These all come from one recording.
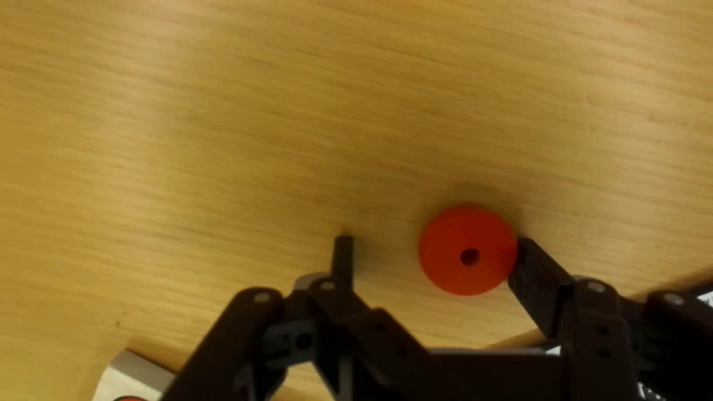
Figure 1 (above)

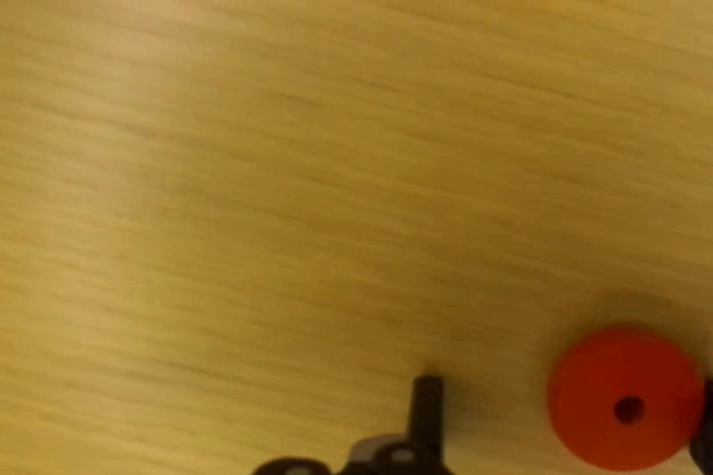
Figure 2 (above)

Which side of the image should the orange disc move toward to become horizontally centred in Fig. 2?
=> left
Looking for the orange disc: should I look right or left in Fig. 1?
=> right
